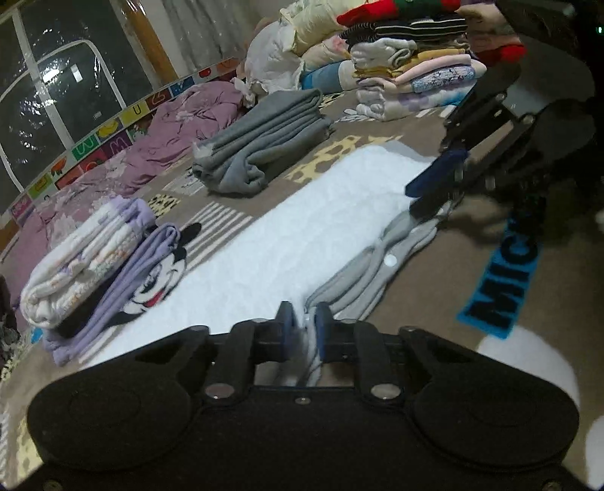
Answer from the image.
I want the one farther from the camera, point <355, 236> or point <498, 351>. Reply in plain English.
Looks like point <355, 236>.
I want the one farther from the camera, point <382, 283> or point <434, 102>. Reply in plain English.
Looks like point <434, 102>.
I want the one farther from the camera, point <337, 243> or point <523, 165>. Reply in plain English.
Looks like point <337, 243>.
